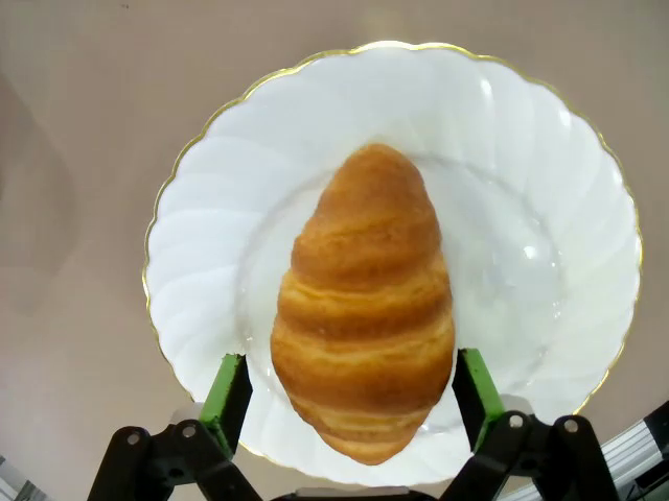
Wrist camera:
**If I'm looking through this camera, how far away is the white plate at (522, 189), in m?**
0.12

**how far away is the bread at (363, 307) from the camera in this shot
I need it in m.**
0.11

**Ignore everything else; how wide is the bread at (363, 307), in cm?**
6

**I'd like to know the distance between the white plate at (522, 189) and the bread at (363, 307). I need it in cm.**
7

